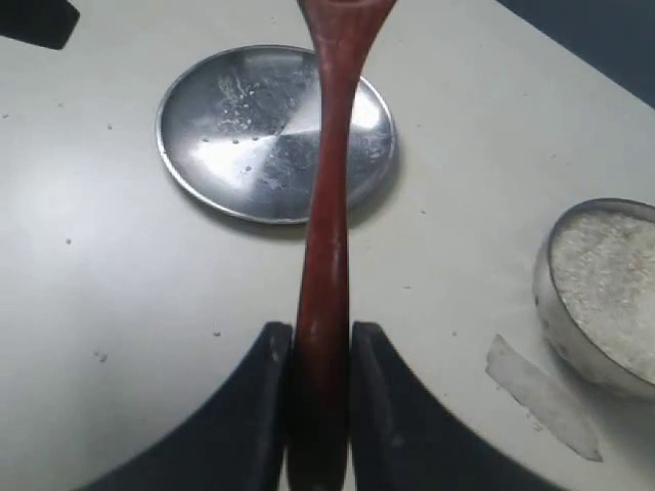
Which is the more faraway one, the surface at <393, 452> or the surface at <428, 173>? surface at <428, 173>
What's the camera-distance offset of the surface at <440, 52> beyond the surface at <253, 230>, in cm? 15.7
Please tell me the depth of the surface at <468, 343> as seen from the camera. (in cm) 34.9
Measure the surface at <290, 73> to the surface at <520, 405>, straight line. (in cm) 33.9
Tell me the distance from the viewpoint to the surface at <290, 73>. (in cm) 47.6
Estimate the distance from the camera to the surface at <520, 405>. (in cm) 32.8
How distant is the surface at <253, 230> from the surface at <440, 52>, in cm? 30.1
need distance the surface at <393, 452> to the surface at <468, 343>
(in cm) 29.9
